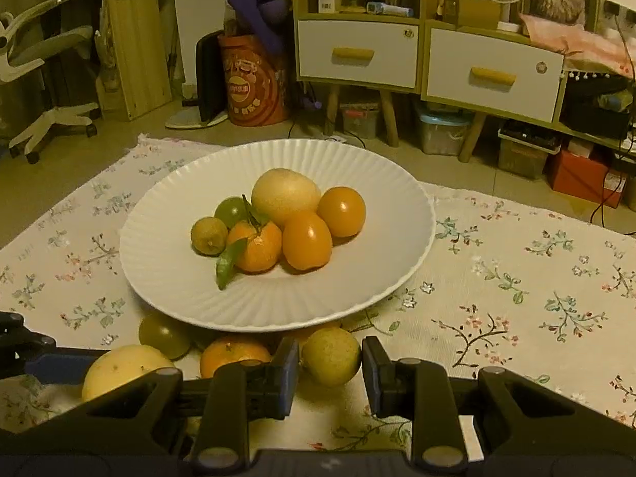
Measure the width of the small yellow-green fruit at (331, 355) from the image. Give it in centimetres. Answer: That'd be about 2.3 centimetres.
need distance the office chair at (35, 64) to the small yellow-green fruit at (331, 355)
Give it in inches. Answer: My estimate is 70.3 inches.
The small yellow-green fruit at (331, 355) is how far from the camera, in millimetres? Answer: It's roughly 144 millimetres from the lens.
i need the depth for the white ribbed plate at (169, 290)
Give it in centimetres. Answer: Roughly 20.5 centimetres.
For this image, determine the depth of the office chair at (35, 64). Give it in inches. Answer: 43.1 inches or so.
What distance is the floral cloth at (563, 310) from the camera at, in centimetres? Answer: 22.4 centimetres.
